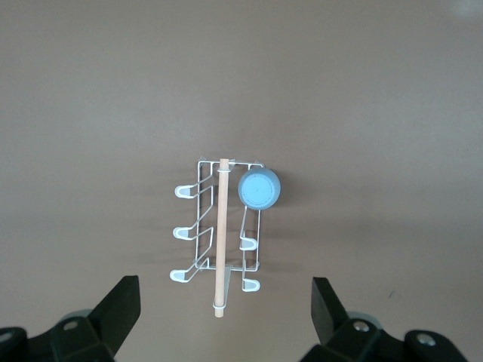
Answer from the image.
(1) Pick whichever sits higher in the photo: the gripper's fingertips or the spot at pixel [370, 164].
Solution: the spot at pixel [370, 164]
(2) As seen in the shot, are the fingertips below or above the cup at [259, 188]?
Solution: below
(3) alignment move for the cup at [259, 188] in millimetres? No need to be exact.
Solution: 34 millimeters to the right / 30 millimeters up
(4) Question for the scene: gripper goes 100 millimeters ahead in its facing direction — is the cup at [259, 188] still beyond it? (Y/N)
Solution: Y
